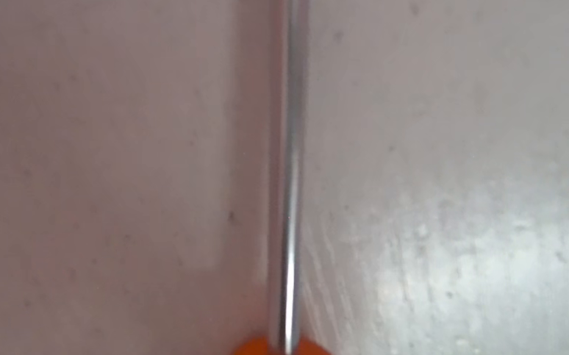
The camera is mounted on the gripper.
What is the depth value of the spot at pixel x=46, y=319? Measure in inches. Answer in a sentence. Judging by eye, the spot at pixel x=46, y=319 is 3.2 inches from the camera.
What is the depth value of the spot at pixel x=479, y=163? Measure in inches. Answer in a sentence. Judging by eye, the spot at pixel x=479, y=163 is 3.0 inches from the camera.
What is the depth value of the spot at pixel x=35, y=123? Measure in inches. Answer in a sentence. Judging by eye, the spot at pixel x=35, y=123 is 2.8 inches from the camera.
What is the depth value of the spot at pixel x=400, y=310? Measure in inches. Answer in a sentence. Judging by eye, the spot at pixel x=400, y=310 is 3.4 inches from the camera.
What is the depth value of the spot at pixel x=260, y=125? Measure in inches. Answer in a sentence. Judging by eye, the spot at pixel x=260, y=125 is 2.9 inches from the camera.
